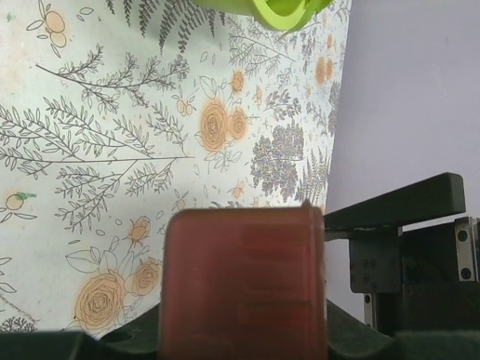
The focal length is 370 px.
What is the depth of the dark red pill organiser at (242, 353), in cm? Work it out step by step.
True size ~ 3.1 cm
Edge pixels: (161, 328), (326, 325)
Size in pixels = sqrt((326 - 161)**2 + (328 - 325)**2) = 165 px
Distance = focal length * true size / size in pixels = 370 * 3.1 / 165 = 7.0 cm
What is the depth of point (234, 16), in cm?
31.9
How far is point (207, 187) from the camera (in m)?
0.328
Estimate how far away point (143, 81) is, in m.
0.241
